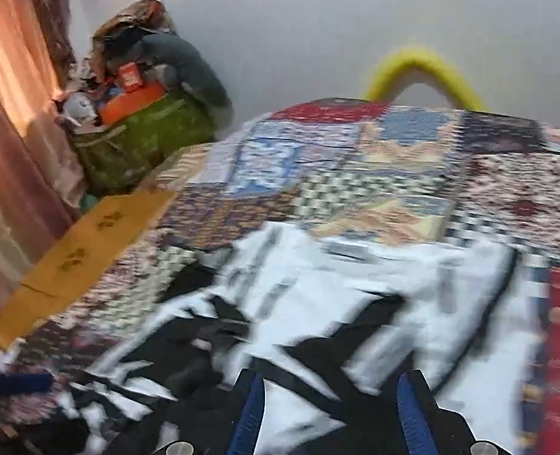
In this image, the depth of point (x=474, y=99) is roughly 117.7 centimeters.
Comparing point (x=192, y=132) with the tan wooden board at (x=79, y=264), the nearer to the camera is the tan wooden board at (x=79, y=264).
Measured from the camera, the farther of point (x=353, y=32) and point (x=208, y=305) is point (x=353, y=32).
